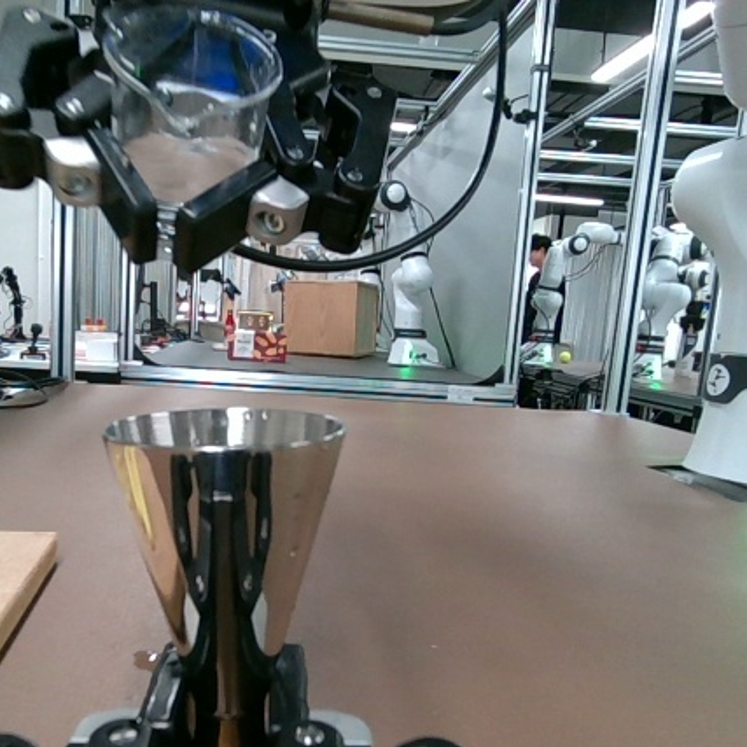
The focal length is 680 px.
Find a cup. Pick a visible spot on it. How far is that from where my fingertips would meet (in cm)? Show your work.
Where the fingertips would meet: at (232, 683), depth ≈ 16.4 cm
Cup: at (196, 74), depth ≈ 24.5 cm
Forward = object depth - fingertip depth = 24.5 - 16.4 = 8.1 cm
Right of the fingertips ≈ -1.8 cm
Down from the fingertips ≈ -19.0 cm
Straight-line distance = √(forward² + right² + down²) = √(8.1² + (-1.8)² + (-19.0)²) = 20.7 cm
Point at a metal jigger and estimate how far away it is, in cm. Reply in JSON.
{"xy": [224, 485], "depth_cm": 11.4}
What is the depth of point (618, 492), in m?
0.712
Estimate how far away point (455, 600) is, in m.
0.403
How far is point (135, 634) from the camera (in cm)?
33.6
